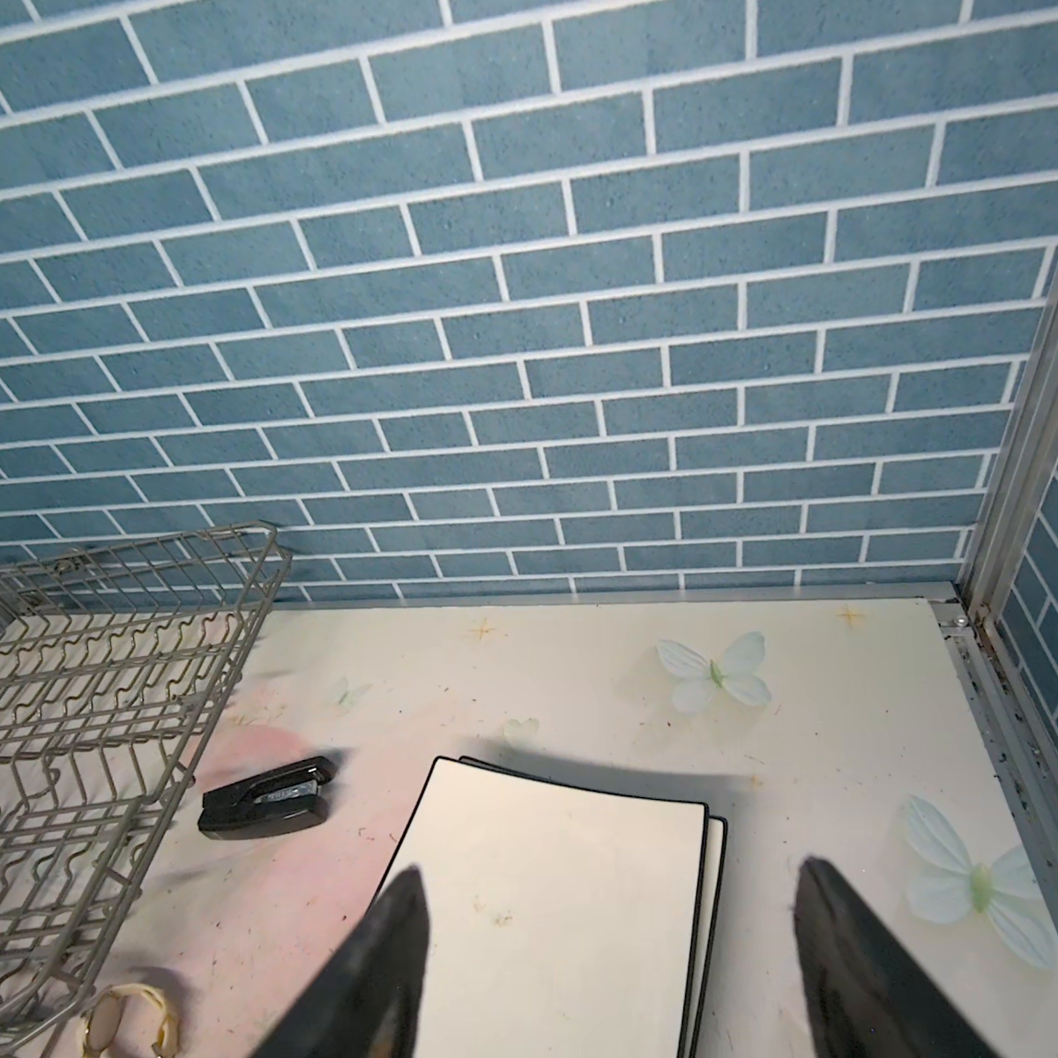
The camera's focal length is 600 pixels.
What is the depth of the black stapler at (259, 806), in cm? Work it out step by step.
True size ~ 10.2 cm
Edges: (198, 824), (320, 789)
Apparent size = sqrt((320 - 198)**2 + (824 - 789)**2) = 127 px
Depth = focal length * true size / apparent size = 600 * 10.2 / 127 = 48.2 cm
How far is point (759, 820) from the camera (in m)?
0.46
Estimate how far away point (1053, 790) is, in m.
0.47
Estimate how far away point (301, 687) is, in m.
0.62
